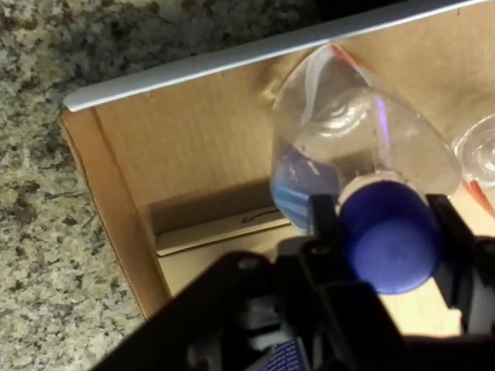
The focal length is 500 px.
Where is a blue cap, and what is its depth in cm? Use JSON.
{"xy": [393, 246], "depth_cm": 14.4}
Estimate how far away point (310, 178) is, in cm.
19.2
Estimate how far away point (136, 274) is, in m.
0.314
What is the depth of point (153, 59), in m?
0.299
